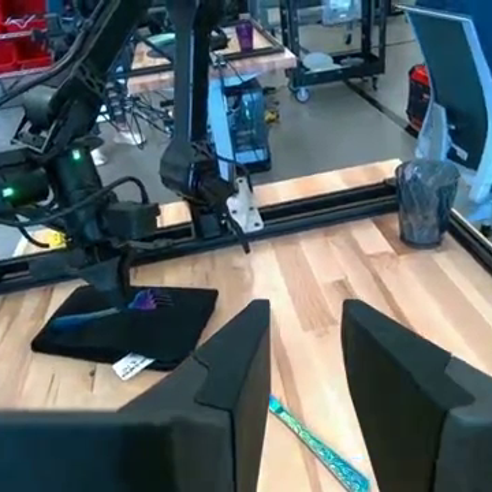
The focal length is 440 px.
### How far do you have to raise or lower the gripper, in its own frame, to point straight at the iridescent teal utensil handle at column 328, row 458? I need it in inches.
Down 11.2 inches

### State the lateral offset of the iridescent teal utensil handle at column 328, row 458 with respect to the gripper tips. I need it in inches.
Right 1.8 inches

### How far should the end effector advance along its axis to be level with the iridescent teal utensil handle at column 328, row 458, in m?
0.225 meters

